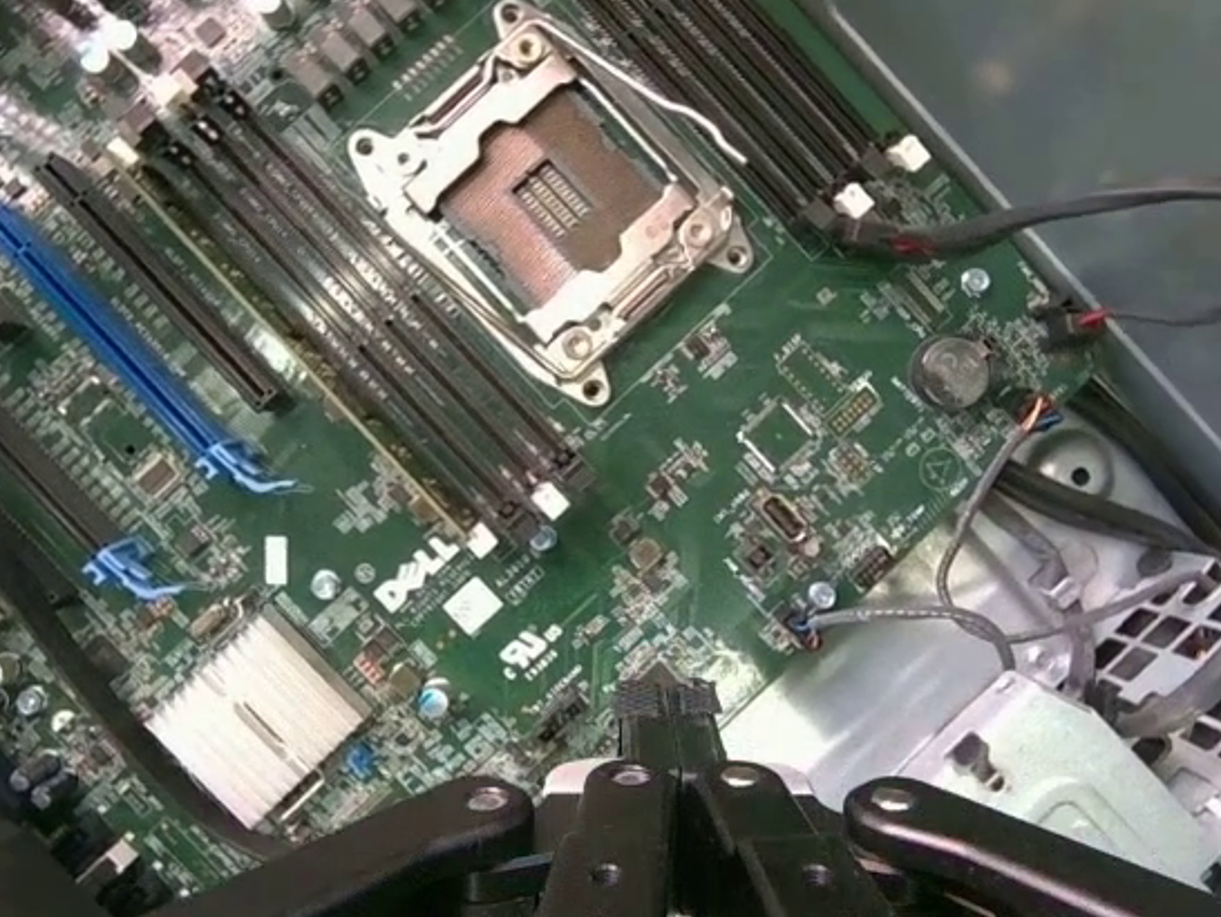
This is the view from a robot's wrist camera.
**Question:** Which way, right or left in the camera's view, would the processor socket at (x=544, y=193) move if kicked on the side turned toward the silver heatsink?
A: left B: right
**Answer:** B

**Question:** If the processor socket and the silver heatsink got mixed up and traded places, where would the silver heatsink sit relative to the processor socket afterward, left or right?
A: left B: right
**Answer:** B

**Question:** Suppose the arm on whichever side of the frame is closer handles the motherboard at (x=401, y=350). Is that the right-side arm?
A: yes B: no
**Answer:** B

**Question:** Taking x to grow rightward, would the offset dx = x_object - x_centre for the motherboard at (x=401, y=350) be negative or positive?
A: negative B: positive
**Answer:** A

